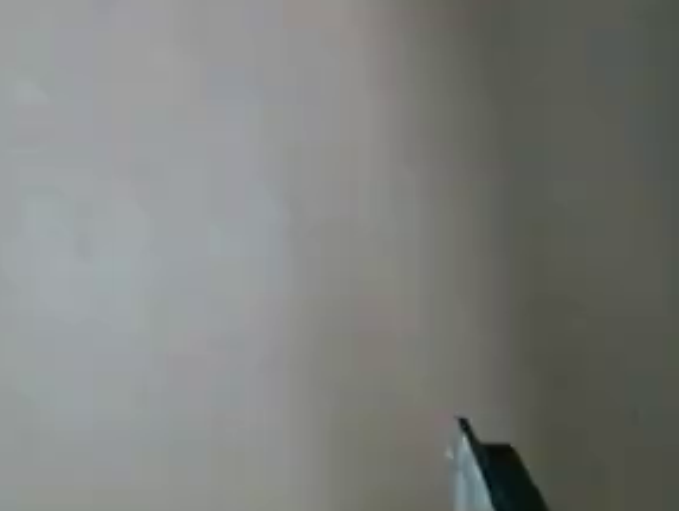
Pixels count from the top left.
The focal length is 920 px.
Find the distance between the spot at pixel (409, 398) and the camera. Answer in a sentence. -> Its depth is about 62.4 cm.
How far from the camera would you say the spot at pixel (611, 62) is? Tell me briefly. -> Roughly 56.1 cm.
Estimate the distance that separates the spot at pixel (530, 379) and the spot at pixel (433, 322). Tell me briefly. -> About 7.6 cm.
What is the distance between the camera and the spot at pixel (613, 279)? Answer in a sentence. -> The camera is 60.6 cm from the spot at pixel (613, 279).
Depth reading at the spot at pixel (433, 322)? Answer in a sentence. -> The spot at pixel (433, 322) sits about 60.8 cm away.
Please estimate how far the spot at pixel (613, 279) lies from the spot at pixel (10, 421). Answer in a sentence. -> They're about 40.4 cm apart.
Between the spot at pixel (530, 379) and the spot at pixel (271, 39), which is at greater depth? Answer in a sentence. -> The spot at pixel (530, 379), it's more distant.
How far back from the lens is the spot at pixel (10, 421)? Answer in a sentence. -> That's 61.1 cm.
